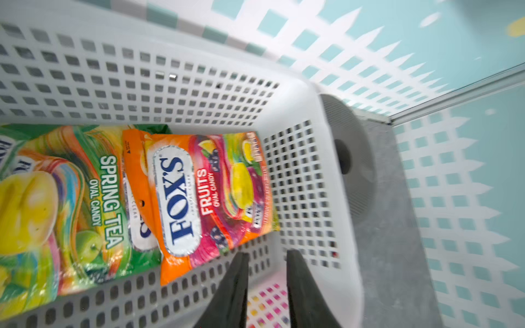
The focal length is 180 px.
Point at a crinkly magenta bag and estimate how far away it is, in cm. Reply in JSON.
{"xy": [199, 183], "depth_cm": 19.6}
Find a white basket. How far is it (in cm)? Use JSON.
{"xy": [92, 66], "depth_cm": 13.3}
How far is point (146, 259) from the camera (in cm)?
17.0
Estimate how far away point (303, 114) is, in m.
0.236
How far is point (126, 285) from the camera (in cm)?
17.3
